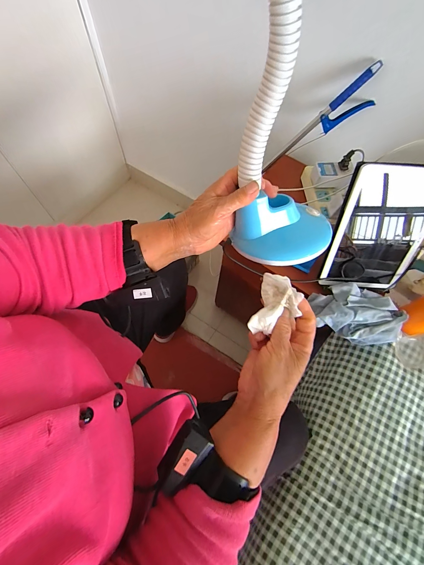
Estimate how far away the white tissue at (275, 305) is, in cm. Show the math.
Endpoints: (286, 276), (266, 335)
Actual size ≈ 7.5 cm
Apparent size = √((286 − 266)² + (335 − 276)²) = 62 px
Focal length ≈ 260 px
Depth = focal length × actual size / apparent size = 260 × 7.5 / 62 = 31.5 cm
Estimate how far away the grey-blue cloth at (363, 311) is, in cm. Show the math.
Endpoints: (308, 297), (400, 334)
Actual size ≈ 20.5 cm
Apparent size = √((400 − 308)² + (334 − 297)²) = 99 px
Depth = focal length × actual size / apparent size = 260 × 20.5 / 99 = 53.8 cm
